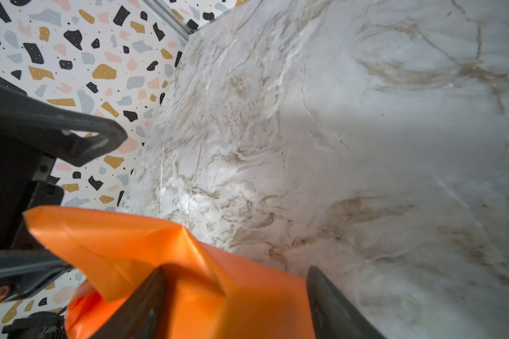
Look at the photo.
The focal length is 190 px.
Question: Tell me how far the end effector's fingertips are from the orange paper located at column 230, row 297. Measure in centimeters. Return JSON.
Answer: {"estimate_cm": 2.0}

